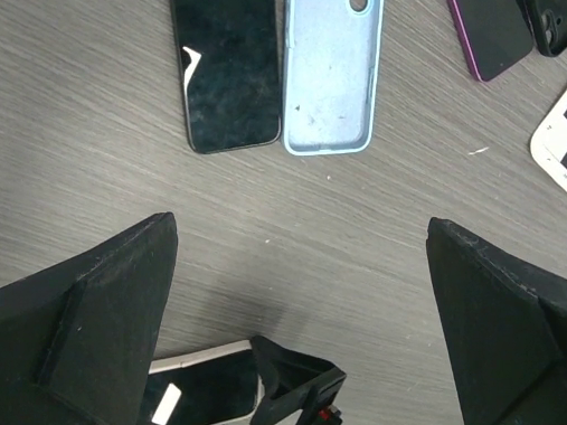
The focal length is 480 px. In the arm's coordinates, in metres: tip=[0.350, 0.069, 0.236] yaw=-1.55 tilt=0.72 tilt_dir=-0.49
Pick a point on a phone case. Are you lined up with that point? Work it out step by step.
Phone case: at (333, 28)
Going straight down, the gripper lands at: (178, 117)
Offset right in the picture ≈ 0.118 m
Offset up in the picture ≈ 0.062 m
Picture right, in the arm's axes = (cos(yaw), sin(yaw)) = (cos(-1.55), sin(-1.55)) = (0.021, -1.000)
Picture up, in the arm's axes = (-sin(yaw), cos(yaw)) = (1.000, 0.021)
Move = offset right · picture right + offset up · picture up = 0.118 · (0.021, -1.000) + 0.062 · (1.000, 0.021) = (0.064, -0.117) m
Target = tip + move = (0.350, 0.069) + (0.064, -0.117) = (0.414, -0.048) m
Length of the move = √(0.064² + (-0.117)²) = 0.133 m
Lined up (within 0.02 m)? 0.133 ≥ 0.02, so no
